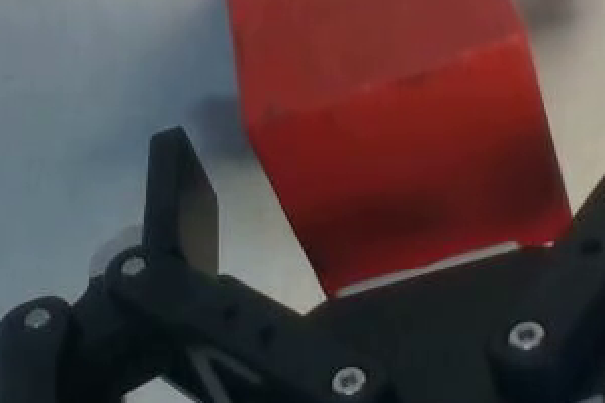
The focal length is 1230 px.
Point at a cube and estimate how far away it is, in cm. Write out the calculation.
Position in the image: (391, 75)
Endpoints: (254, 148), (531, 56)
Size in the image = sqrt((531 - 254)**2 + (148 - 56)**2) = 292 px
True size ~ 4.8 cm
Depth = focal length * true size / size in the image = 1230 * 4.8 / 292 = 20.2 cm
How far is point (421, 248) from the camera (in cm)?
22.7
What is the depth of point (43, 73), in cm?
25.6
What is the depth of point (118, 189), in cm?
27.8
